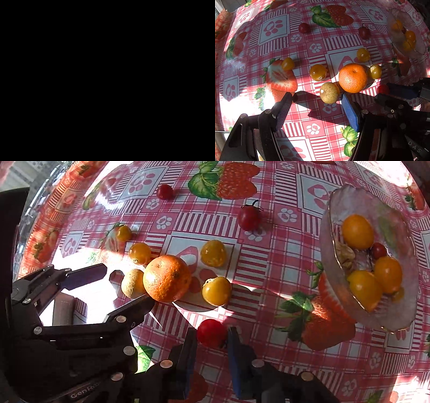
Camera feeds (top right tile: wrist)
Q: Before I pick it up, is the brownish round fruit at [329, 92] wider than 14 millimetres?
(A) No
(B) Yes
A: (B)
Q: Could you figure out which of the brownish round fruit at [329, 92] and the strawberry-print checked tablecloth at [274, 27] is farther away?
(A) the strawberry-print checked tablecloth
(B) the brownish round fruit
A: (A)
